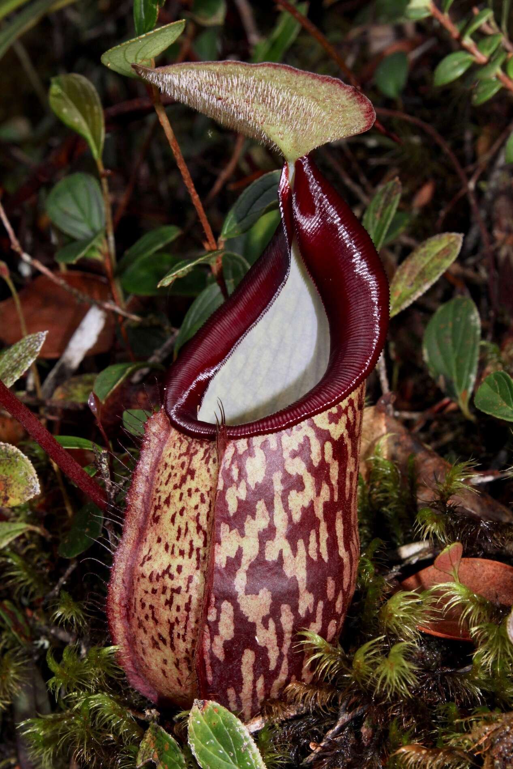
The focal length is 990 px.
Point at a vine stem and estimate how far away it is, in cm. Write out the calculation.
Position in the image: (182, 167)
Opposite edges: (152, 85), (215, 250)
Apparent size = √((215 - 152)² + (250 - 85)²) = 177 px
Physical size ≈ 4.6 cm
Depth = focal length × physical size / apparent size = 990 × 4.6 / 177 = 25.7 cm
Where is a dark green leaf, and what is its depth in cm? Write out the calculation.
Position in the image: (454, 347)
Opposite edges: (454, 300), (466, 415)
Apparent size = √((466 - 454)² + (415 - 300)²) = 116 px
Physical size ≈ 3.7 cm
Depth = focal length × physical size / apparent size = 990 × 3.7 / 116 = 31.6 cm
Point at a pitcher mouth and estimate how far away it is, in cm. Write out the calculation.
Position in the image: (263, 284)
Opposite edges: (205, 437), (355, 217)
Apparent size = √((355 - 205)² + (437 - 217)²) = 266 px
Physical size ≈ 6.3 cm
Depth = focal length × physical size / apparent size = 990 × 6.3 / 266 = 23.4 cm
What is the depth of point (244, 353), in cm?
26.1
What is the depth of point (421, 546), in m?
0.264
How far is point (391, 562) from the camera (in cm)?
26.8
